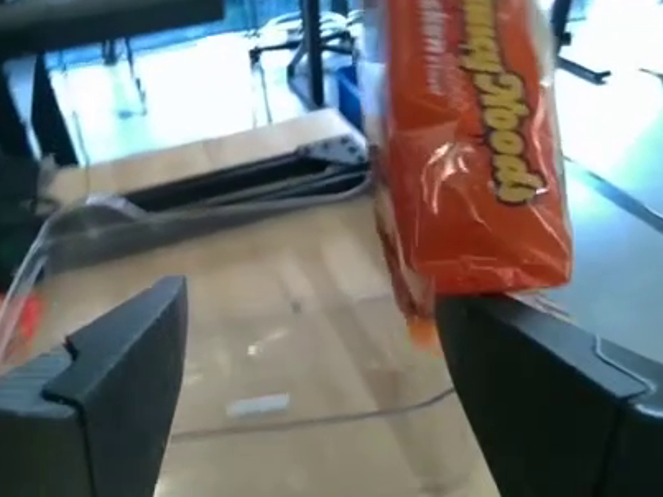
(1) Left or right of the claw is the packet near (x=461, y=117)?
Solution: That's right.
